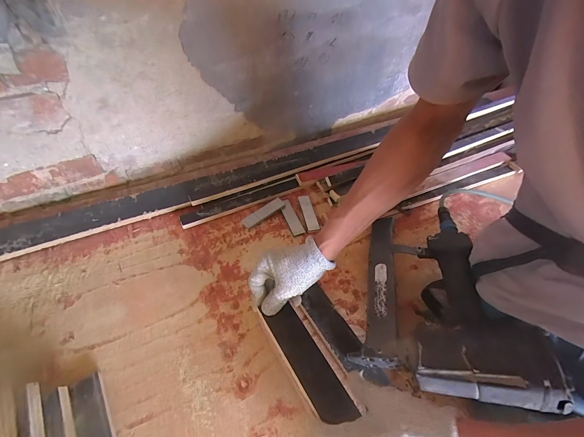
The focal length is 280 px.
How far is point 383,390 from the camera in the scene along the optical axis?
330mm

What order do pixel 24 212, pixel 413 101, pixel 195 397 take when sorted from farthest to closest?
pixel 413 101 → pixel 24 212 → pixel 195 397

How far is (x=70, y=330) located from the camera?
0.43m

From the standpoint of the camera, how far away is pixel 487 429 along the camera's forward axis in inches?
10.48

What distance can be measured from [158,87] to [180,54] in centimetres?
7.5

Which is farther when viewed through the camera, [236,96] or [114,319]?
[236,96]

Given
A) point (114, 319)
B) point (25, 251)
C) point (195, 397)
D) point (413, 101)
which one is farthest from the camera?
point (413, 101)

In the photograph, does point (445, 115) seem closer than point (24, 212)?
Yes

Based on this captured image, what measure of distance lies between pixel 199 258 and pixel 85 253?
0.21 meters

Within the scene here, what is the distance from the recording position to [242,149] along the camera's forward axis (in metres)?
0.77

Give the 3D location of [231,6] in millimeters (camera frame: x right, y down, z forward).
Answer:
(-113, -398, 522)

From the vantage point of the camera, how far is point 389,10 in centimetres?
72.7

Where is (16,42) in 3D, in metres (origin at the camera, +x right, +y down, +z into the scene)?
(-0.407, -0.260, 0.412)

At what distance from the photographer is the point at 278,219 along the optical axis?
0.61 metres

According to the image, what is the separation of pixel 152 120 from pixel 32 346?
17.28 inches

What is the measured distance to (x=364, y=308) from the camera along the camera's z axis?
49.8 centimetres

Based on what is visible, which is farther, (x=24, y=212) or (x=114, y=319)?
(x=24, y=212)

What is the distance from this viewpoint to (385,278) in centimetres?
48.8

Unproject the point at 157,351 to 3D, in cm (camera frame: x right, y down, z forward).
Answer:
(-20.6, 20.3, 42.6)

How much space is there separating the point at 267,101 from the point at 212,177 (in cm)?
23.8

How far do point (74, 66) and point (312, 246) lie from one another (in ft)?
1.60

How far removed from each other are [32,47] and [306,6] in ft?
1.73

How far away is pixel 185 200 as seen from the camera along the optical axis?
0.61 meters
